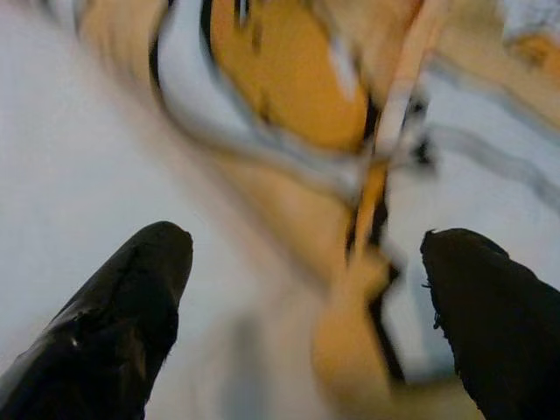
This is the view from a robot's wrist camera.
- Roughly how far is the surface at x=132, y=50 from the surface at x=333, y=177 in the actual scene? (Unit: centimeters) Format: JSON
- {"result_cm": 15.6}
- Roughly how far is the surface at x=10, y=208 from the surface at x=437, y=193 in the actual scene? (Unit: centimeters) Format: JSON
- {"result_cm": 20.9}
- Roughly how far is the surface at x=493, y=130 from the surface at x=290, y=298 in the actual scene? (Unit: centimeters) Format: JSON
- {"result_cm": 14.3}
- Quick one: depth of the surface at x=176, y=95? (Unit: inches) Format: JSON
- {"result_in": 7.9}
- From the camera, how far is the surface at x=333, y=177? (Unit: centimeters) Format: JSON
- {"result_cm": 17.8}
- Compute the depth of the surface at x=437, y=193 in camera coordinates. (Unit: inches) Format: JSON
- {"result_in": 6.1}
